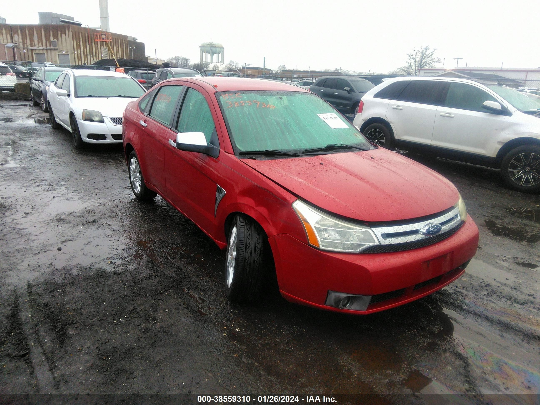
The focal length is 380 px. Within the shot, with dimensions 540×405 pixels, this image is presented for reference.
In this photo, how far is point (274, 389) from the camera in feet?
7.26

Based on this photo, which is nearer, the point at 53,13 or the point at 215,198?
the point at 215,198

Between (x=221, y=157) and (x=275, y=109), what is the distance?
31.4 inches

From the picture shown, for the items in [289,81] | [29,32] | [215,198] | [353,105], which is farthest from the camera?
[29,32]

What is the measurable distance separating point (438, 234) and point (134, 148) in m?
3.73

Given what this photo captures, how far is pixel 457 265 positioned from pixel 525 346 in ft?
2.38

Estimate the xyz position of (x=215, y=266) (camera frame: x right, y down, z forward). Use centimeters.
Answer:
(-52, 61, 361)

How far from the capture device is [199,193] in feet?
11.2

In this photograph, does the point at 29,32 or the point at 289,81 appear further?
the point at 29,32

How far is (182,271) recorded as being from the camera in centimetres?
350

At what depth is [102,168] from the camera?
23.2ft

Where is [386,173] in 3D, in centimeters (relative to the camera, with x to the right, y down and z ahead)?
(91, -23, 296)

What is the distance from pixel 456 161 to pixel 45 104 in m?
13.7

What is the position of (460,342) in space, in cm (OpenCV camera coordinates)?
(133, 98, 265)

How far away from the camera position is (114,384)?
221cm

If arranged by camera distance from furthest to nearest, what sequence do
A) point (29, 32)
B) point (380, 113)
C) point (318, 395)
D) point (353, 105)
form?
point (29, 32)
point (353, 105)
point (380, 113)
point (318, 395)

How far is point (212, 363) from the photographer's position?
2.38m

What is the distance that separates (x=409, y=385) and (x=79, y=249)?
3.28 m

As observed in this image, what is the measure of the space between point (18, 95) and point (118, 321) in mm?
22502

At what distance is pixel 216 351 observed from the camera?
248 centimetres

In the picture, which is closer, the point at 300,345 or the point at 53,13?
the point at 300,345

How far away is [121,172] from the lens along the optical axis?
684 centimetres

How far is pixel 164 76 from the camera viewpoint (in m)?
15.7
